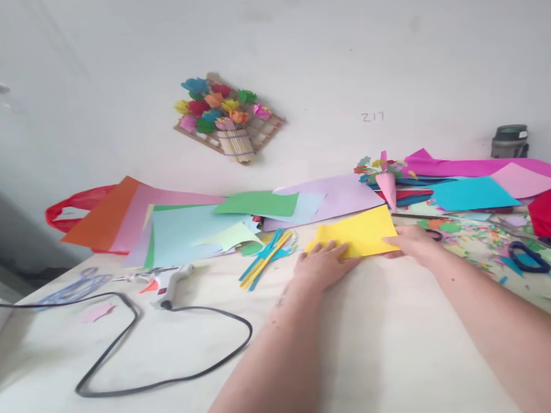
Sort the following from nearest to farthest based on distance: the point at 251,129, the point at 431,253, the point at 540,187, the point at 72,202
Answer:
the point at 431,253
the point at 540,187
the point at 72,202
the point at 251,129

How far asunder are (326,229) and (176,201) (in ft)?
1.35

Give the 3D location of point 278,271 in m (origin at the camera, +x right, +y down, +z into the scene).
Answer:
(0.007, 0.151, 0.433)

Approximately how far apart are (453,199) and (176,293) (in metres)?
0.59

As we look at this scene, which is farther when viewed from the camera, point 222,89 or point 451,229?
point 222,89

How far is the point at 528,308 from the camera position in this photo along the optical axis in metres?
0.17

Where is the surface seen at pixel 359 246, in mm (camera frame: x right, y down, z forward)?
(153, 99, 421)

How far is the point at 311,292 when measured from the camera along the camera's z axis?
0.949 feet

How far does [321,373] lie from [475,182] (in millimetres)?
575

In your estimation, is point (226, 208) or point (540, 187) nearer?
point (540, 187)

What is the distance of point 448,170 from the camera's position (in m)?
0.56

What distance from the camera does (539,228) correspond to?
1.001ft

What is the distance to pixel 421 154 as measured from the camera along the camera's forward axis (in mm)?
667

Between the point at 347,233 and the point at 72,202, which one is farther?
the point at 72,202

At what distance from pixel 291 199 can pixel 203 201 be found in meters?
0.24

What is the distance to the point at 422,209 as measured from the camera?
476mm

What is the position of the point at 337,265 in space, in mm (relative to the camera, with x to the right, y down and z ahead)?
(91, 118, 348)

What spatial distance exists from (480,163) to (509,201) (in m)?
0.21

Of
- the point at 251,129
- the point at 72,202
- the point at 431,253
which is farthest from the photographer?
the point at 251,129

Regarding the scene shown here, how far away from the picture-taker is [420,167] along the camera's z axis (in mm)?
627

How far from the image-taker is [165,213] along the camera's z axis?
694 millimetres

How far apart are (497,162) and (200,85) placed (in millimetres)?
783

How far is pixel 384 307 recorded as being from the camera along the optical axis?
0.939 feet
